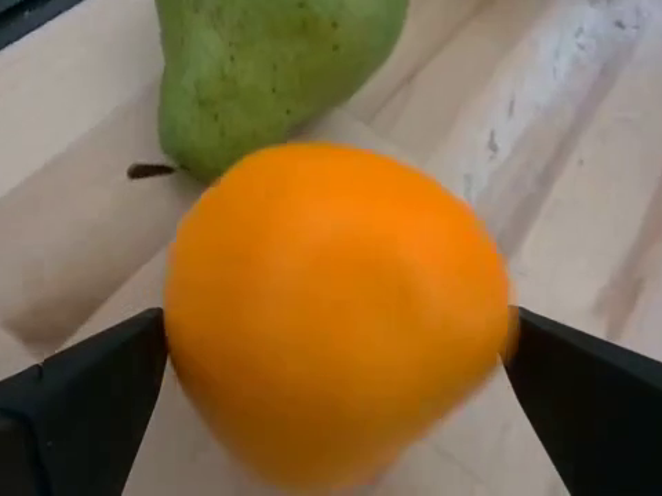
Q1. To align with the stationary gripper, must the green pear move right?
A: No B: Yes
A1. B

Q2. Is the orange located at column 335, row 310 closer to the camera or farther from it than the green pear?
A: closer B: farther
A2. A

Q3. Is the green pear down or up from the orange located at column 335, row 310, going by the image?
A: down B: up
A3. B

